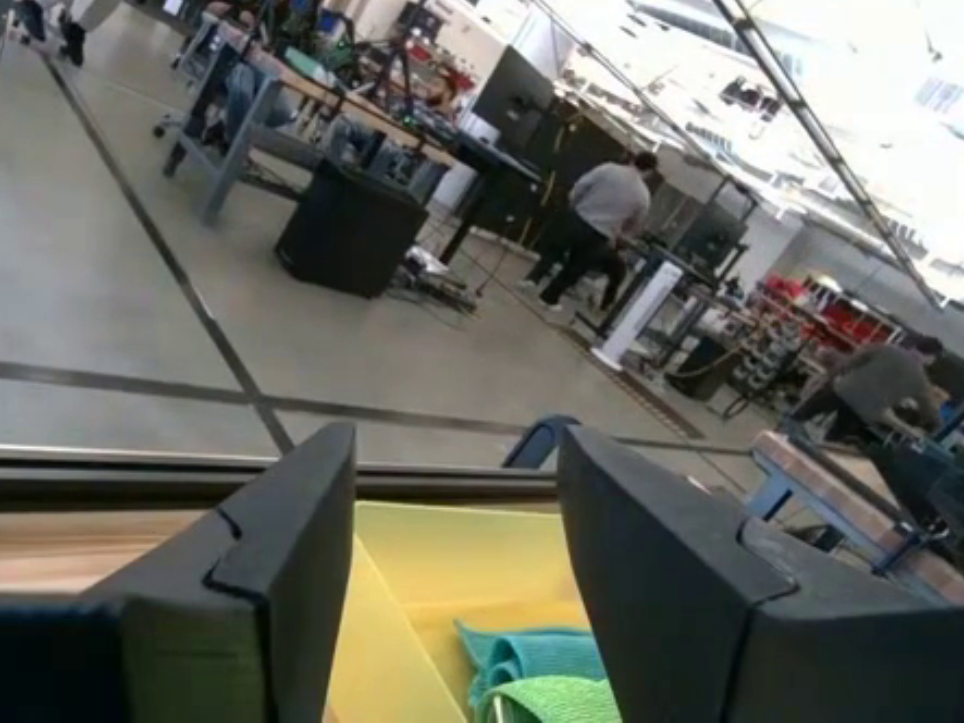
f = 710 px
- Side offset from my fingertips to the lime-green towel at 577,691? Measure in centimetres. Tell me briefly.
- Best guess: 6.2 centimetres right.
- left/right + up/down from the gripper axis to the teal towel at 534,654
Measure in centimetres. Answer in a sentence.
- You'd move 5.4 centimetres right and 21.5 centimetres down.
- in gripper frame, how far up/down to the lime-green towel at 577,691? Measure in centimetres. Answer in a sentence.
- Shift 18.8 centimetres down.
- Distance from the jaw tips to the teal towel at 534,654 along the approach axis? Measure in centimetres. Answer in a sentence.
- That'd be 18.2 centimetres.
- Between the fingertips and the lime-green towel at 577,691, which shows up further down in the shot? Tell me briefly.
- The lime-green towel at 577,691 is further down in the shot.
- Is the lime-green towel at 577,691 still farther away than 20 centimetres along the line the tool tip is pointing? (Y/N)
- N
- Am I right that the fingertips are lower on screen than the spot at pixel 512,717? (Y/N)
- N.
